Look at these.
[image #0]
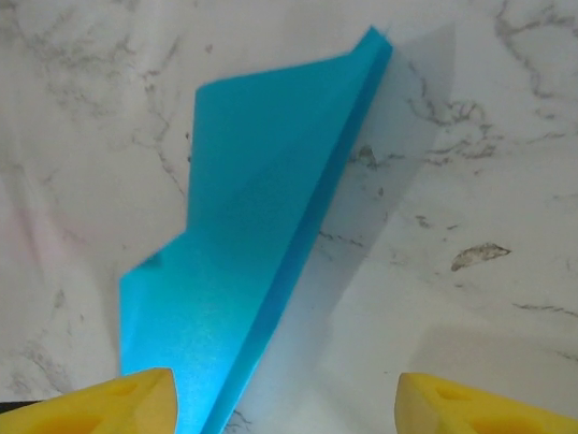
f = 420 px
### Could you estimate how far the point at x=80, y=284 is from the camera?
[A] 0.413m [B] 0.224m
[B]

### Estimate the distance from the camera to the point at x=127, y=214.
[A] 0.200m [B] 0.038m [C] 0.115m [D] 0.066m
[A]

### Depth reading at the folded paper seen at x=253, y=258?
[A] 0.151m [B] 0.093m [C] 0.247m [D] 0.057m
[A]

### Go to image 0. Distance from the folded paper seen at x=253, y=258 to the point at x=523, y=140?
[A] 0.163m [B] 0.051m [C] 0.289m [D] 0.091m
[D]

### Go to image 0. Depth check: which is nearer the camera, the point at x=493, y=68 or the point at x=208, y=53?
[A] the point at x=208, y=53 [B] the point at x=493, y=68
[B]

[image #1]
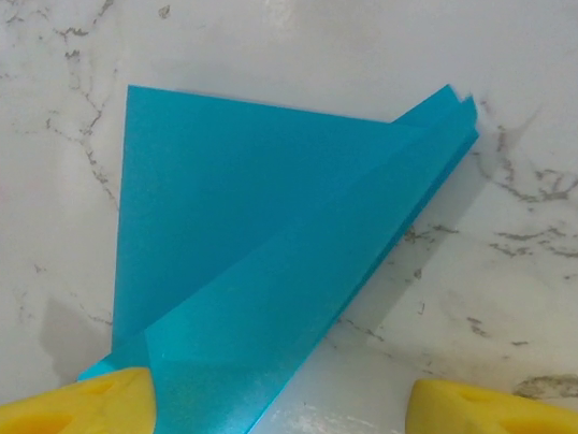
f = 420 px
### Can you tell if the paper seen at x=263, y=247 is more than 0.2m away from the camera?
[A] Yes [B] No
[B]

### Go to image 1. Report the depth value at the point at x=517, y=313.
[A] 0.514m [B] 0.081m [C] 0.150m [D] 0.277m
[B]

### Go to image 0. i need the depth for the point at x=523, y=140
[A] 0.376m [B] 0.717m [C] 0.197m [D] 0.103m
[D]

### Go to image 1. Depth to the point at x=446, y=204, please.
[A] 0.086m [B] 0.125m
[A]

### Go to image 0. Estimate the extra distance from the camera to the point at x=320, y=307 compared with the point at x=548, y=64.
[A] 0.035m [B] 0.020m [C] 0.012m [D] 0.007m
[A]

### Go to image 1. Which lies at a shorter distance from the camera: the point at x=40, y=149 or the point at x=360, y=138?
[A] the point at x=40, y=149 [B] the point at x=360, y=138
[B]

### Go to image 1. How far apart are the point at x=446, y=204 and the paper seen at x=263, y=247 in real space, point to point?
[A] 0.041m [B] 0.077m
[A]

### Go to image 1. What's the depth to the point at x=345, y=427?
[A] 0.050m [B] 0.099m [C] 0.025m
[B]

